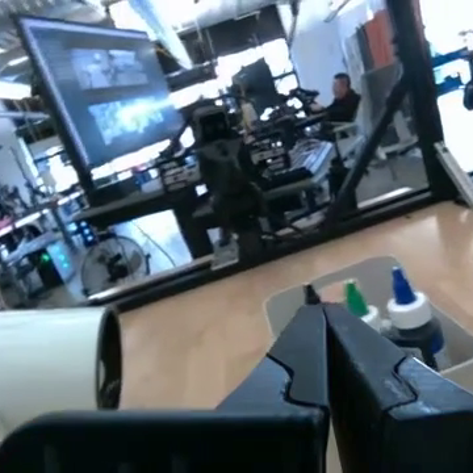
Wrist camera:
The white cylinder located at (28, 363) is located 11.9 inches from the end effector's fingertips.
